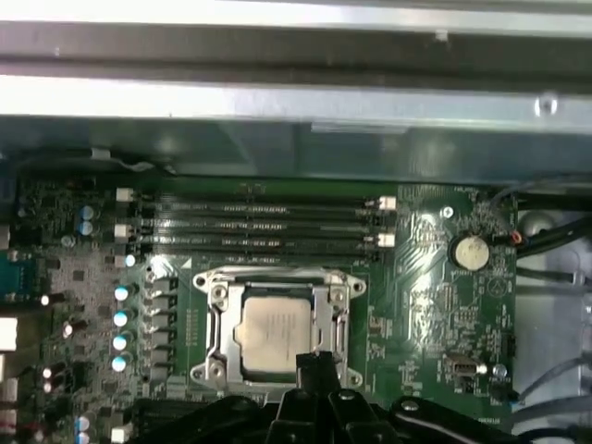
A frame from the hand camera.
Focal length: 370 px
Operator: the depth at the cpu at pixel (276, 331)?
Robot: 21.2 cm
Operator: How far is the spot at (65, 190) from me, looking through this camera?
Robot: 22.1 cm
Operator: Work out how far the cpu at pixel (276, 331) is from the spot at (65, 190).
Robot: 15.3 cm
Operator: What depth would a depth sensor at the camera report for the spot at (406, 42)?
Robot: 7.0 cm
